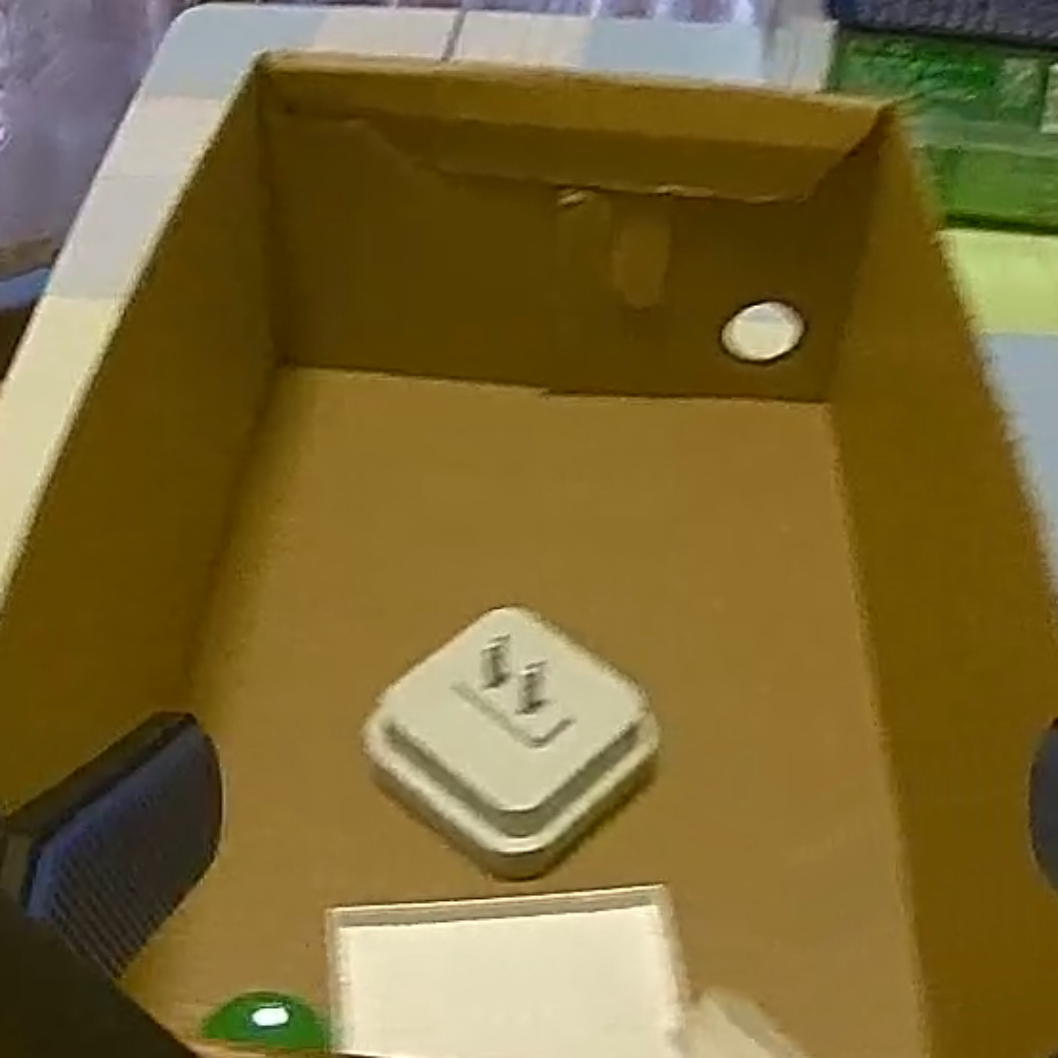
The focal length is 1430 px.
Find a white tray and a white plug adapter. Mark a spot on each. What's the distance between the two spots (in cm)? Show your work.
White tray: pixel (503, 973), depth: about 34.4 cm
White plug adapter: pixel (512, 766), depth: about 36.4 cm
Gap in the image plane: about 5.1 cm
Depth gap = 36.4 - 34.4 = 2.0 cm
Straight-line distance = sqrt(gap in the image plane^2 + depth gap^2) = sqrt(5.1^2 + 2.0^2) = 5.5 cm
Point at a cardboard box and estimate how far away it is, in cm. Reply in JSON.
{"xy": [971, 400], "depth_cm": 35.8}
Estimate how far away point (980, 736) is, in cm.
32.8
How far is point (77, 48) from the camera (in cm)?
162.0
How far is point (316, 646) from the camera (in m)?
0.42
